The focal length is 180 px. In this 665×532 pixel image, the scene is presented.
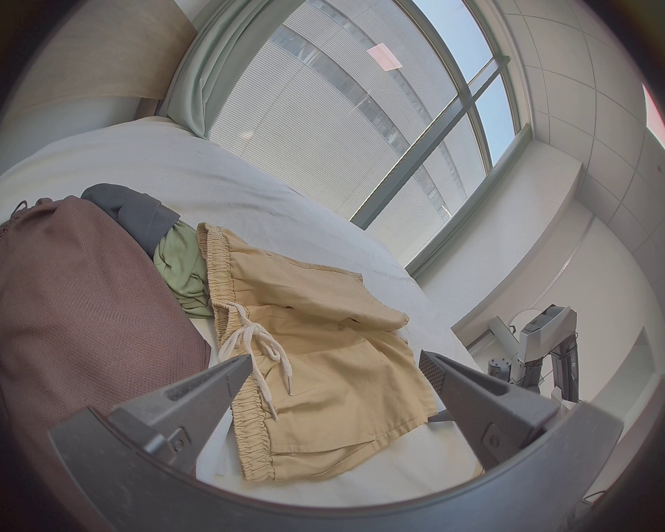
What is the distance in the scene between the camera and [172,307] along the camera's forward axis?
0.469 feet

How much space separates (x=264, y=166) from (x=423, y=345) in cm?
127.4

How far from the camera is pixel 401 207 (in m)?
1.577

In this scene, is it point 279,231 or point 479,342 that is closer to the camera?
point 279,231

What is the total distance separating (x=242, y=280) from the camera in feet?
0.673

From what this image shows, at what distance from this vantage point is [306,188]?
1.247 meters

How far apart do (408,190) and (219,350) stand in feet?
5.654

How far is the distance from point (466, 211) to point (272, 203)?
2067mm

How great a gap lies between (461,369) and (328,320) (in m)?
0.248

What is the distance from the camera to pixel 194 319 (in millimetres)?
174

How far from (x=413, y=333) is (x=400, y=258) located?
1646 millimetres

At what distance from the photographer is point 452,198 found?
1.735 m

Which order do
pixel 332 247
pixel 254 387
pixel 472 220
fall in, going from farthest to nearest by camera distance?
pixel 472 220, pixel 332 247, pixel 254 387

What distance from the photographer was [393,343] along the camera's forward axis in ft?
1.317

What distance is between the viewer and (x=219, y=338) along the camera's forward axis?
17.0cm

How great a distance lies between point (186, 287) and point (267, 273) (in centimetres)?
10.1

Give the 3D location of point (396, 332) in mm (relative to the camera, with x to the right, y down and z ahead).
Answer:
(179, 185, 468)

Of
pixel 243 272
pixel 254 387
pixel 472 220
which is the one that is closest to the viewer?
pixel 254 387

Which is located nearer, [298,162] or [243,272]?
[243,272]

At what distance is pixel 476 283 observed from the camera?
1617 millimetres

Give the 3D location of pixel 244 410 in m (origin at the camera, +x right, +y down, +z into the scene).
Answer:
(-0.083, 0.135, 0.129)

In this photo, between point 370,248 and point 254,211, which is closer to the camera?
point 254,211

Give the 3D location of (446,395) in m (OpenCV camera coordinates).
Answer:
(0.053, 0.060, 0.063)
